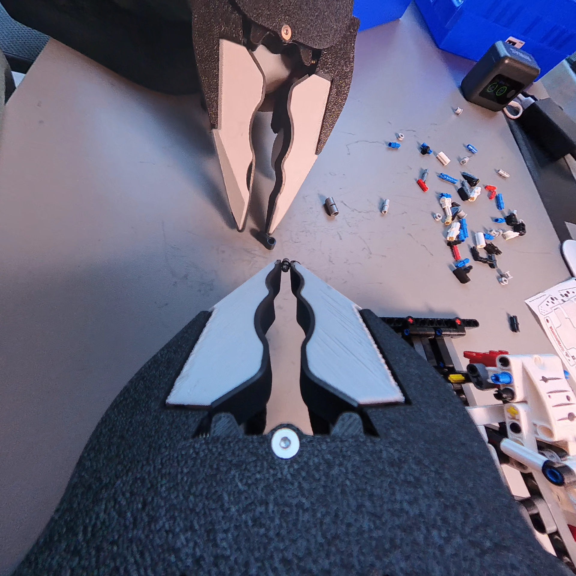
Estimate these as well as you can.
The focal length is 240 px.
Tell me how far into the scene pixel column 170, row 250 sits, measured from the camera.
~0.168 metres
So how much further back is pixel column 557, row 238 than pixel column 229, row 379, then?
~0.248 metres
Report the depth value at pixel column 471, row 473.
~0.051 metres
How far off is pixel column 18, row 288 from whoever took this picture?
~0.136 metres
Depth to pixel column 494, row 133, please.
~0.370 metres
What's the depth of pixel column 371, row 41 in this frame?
~0.360 metres
